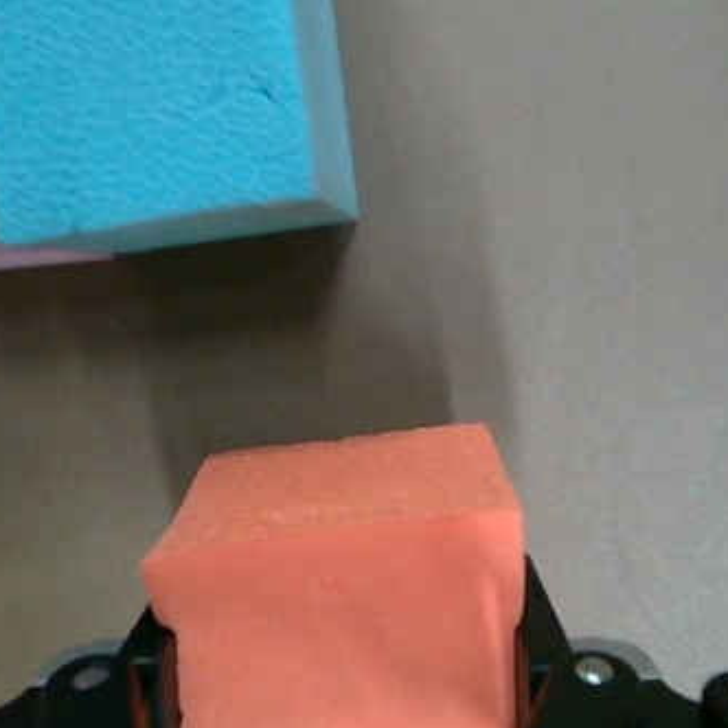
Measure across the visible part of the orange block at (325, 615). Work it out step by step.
Real span ≈ 5.5 cm
Edges: (156, 615), (518, 615)
Span in the image = 518 − 156 = 362 px
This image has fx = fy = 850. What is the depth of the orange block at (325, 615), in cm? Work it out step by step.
Depth = focal length × real span ÷ span in the image = 850 × 5.5 ÷ 362 = 12.9 cm
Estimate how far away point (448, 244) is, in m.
0.207
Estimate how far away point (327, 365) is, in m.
0.208
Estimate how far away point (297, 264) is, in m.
0.208
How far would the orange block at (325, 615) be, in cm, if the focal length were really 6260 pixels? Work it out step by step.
Depth = focal length × real span ÷ span in the image = 6260 × 5.5 ÷ 362 = 95.1 cm
